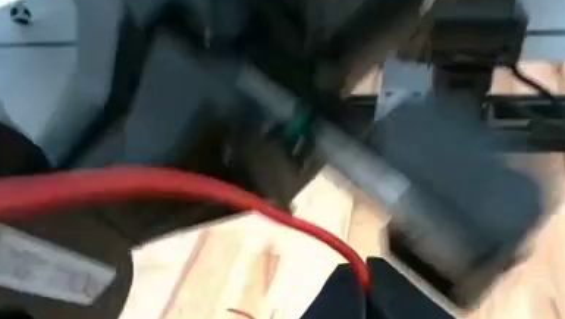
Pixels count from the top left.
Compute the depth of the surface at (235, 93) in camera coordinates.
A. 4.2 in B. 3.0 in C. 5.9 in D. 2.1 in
A
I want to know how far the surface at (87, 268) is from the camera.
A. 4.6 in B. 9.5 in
A
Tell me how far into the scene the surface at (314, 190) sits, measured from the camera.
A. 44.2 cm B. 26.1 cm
A
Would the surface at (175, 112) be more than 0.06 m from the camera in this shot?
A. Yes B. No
A
